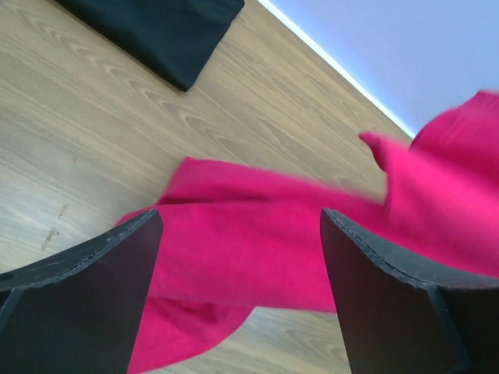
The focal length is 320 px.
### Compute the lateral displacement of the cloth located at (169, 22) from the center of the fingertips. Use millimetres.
Left: 110 millimeters

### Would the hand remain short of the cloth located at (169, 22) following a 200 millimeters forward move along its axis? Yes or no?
Yes

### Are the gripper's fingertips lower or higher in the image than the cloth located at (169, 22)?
Lower

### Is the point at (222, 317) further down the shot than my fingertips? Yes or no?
Yes

